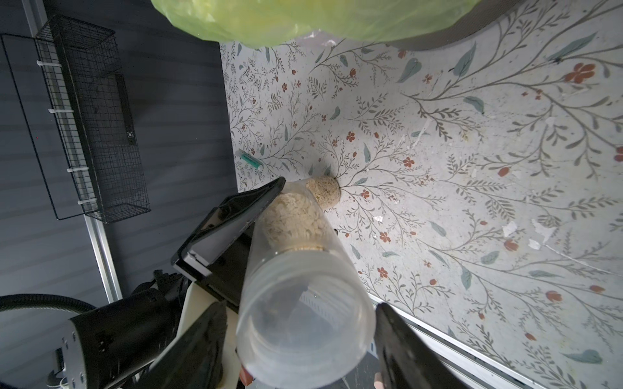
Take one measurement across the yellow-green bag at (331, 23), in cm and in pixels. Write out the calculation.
Physical size ≈ 14.7 cm
Edges: (172, 23), (452, 23)
Size in pixels = 452 − 172 = 280 px
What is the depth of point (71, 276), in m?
0.535
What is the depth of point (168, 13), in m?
0.113
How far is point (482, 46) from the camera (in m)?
0.233
